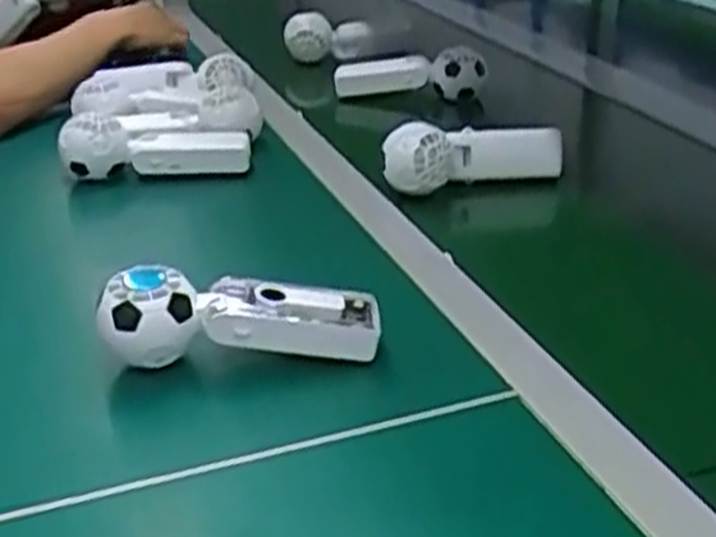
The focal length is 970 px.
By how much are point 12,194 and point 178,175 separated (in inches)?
5.97

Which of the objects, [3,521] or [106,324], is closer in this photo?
[3,521]

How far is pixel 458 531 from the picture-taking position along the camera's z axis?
46.5cm

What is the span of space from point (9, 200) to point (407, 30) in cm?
64.7

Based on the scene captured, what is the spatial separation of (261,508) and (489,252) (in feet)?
1.626

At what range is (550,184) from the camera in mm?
921

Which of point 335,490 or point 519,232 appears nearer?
point 335,490

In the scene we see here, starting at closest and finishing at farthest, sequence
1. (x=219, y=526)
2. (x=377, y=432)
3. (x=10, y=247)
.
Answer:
(x=219, y=526) → (x=377, y=432) → (x=10, y=247)

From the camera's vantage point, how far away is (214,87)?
1044mm

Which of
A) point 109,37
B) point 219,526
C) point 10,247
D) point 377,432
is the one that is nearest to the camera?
point 219,526

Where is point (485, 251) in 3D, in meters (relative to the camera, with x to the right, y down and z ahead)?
(0.123, -0.017, 0.934)

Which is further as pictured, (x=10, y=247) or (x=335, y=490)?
(x=10, y=247)

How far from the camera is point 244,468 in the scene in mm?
524

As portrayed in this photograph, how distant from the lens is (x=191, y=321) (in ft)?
1.961

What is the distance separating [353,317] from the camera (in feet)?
2.018

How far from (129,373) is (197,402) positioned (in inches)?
2.12

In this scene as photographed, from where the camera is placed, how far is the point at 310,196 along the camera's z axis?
97.5 centimetres

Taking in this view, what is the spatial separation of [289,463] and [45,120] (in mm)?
689

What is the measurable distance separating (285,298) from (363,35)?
0.793 meters

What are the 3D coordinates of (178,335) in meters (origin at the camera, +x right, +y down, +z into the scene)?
(-0.111, 0.041, 0.597)

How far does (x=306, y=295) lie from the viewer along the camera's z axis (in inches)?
24.40

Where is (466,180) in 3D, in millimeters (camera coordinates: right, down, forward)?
(101, -82, 907)

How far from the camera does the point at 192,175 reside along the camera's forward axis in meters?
0.925
